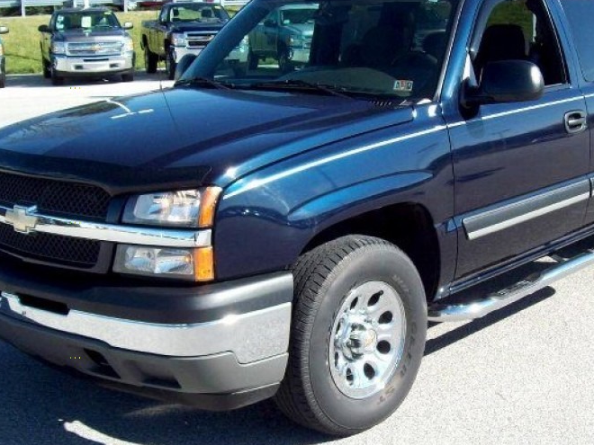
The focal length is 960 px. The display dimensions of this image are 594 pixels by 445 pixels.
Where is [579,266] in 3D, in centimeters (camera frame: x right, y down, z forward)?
(156, 24, 524)

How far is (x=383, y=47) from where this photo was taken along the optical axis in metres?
4.69

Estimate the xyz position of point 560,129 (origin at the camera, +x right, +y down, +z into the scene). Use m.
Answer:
(1.37, -0.48, 4.94)

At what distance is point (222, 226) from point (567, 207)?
239 centimetres

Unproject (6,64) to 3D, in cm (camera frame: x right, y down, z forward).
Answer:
(-909, -496, 3093)

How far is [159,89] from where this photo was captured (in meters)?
5.23

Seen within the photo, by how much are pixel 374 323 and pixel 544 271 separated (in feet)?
4.71

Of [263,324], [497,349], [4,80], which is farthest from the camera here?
[4,80]

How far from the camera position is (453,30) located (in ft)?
15.0

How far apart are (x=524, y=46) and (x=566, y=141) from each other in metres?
0.63

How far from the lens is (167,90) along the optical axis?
16.7 ft

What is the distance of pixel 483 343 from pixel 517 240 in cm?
64

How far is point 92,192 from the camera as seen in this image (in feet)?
12.0

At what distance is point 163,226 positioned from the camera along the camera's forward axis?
3461 millimetres

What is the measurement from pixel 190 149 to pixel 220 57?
1733mm

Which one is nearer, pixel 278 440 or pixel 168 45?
pixel 278 440

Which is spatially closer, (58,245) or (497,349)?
(58,245)

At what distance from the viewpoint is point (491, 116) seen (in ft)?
14.9

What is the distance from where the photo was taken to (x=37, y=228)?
12.3ft

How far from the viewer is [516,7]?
16.6 feet

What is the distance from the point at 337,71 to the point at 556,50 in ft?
4.36

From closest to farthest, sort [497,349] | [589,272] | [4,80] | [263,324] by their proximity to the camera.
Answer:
[263,324]
[497,349]
[589,272]
[4,80]

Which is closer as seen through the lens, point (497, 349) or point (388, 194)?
point (388, 194)
